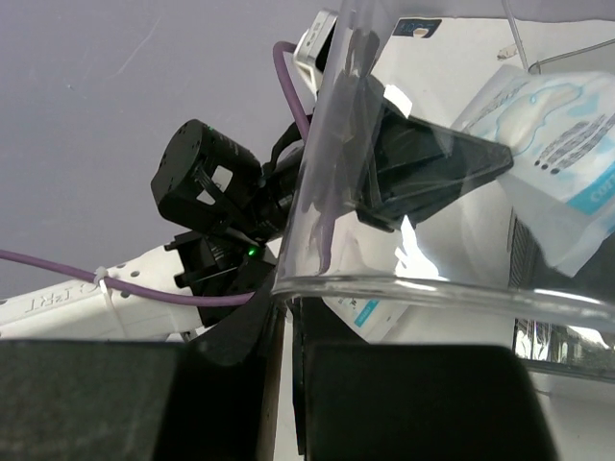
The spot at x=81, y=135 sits 54.6 cm from the camera.
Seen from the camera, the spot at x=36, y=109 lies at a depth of 50.4 cm.
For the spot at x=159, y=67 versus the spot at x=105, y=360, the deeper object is the spot at x=159, y=67.
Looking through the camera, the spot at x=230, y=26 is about 59.3 cm away.
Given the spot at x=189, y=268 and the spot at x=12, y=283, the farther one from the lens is the spot at x=12, y=283.
